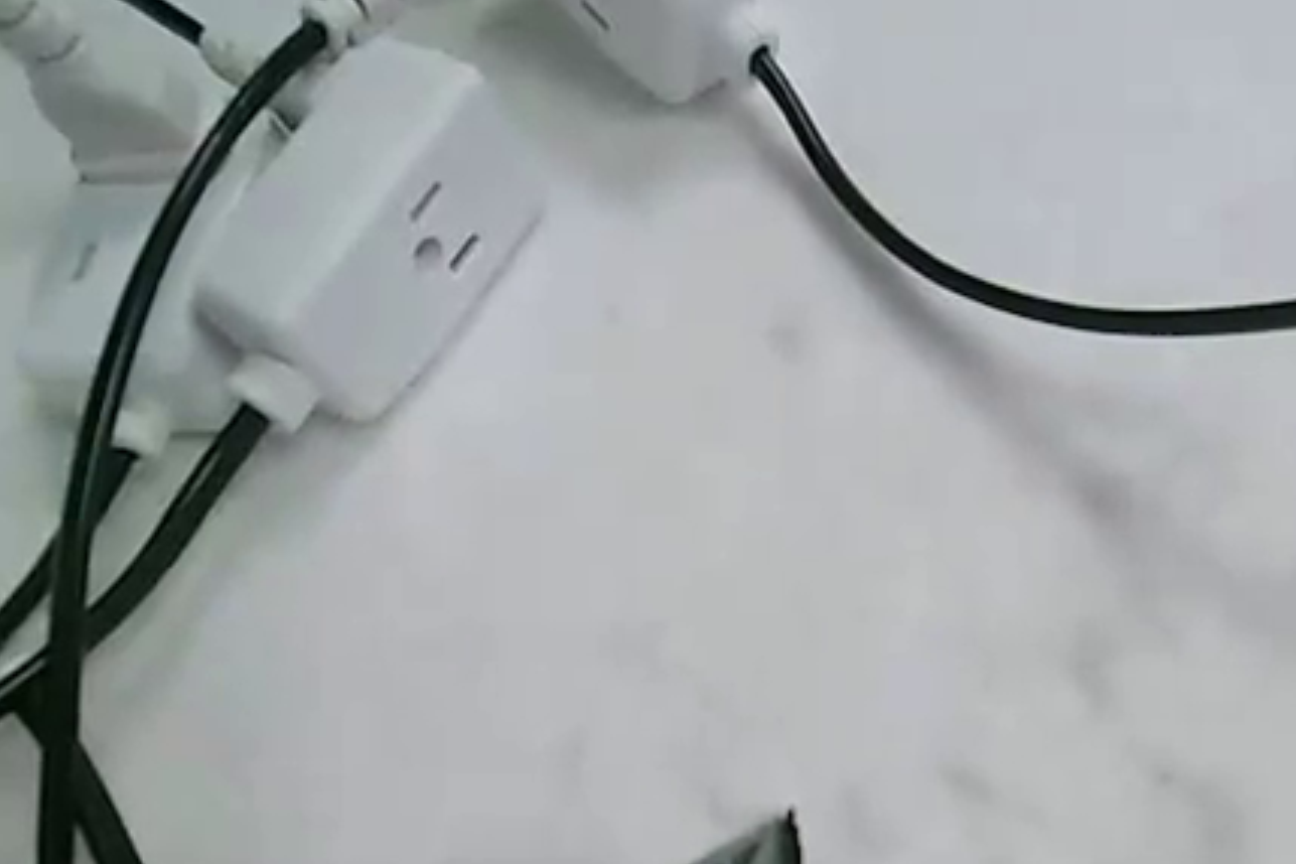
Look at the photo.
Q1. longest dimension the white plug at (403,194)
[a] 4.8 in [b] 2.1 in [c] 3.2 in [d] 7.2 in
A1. b

